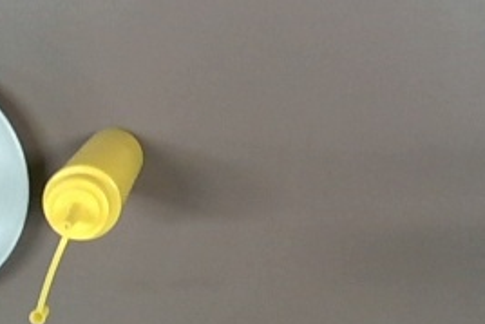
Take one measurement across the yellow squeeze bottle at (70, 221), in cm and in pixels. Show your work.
Real size ≈ 3.9 cm
Edge pixels: (41, 200), (94, 238)
Size in the image = √((94 − 41)² + (238 − 200)²) = 65 px
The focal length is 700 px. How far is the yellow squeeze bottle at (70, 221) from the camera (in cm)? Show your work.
Depth = focal length × real size / size in the image = 700 × 3.9 / 65 = 42.0 cm
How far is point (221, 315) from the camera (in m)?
0.592
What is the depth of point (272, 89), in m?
0.564
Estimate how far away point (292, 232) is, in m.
0.582
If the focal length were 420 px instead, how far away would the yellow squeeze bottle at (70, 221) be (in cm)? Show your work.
Depth = focal length × real size / size in the image = 420 × 3.9 / 65 = 25.2 cm
